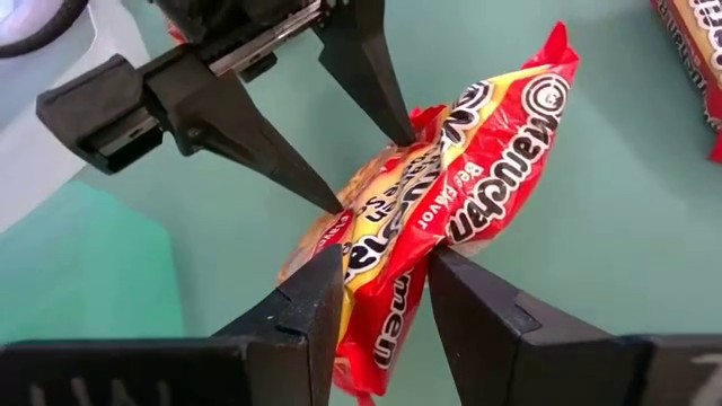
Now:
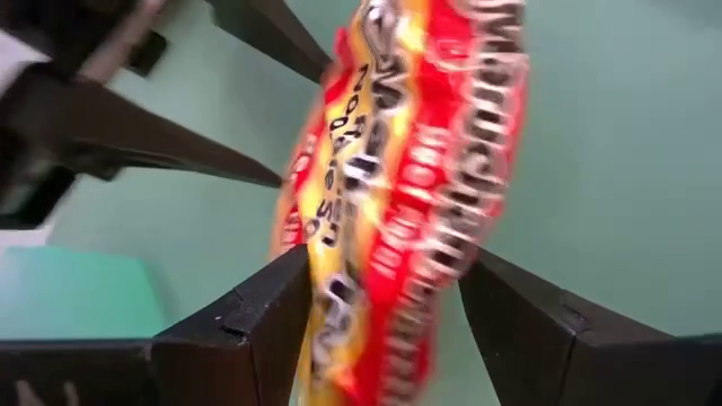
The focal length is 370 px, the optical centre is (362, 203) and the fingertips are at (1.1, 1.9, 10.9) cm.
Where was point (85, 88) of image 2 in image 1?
[226, 78]
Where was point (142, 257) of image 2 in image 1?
[170, 227]
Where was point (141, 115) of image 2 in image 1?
[256, 114]
